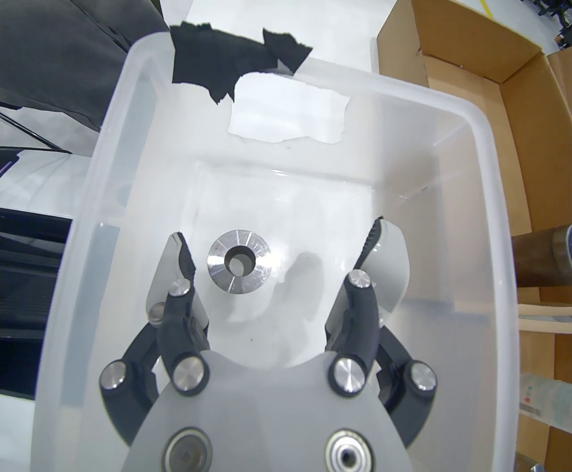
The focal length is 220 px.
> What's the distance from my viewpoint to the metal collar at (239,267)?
5.2 in
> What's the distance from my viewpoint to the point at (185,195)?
7.1 in
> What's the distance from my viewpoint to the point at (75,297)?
2.8 in
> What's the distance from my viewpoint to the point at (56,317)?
2.6 in
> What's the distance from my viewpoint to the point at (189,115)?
5.6 in
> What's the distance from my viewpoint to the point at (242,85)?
4.6 in
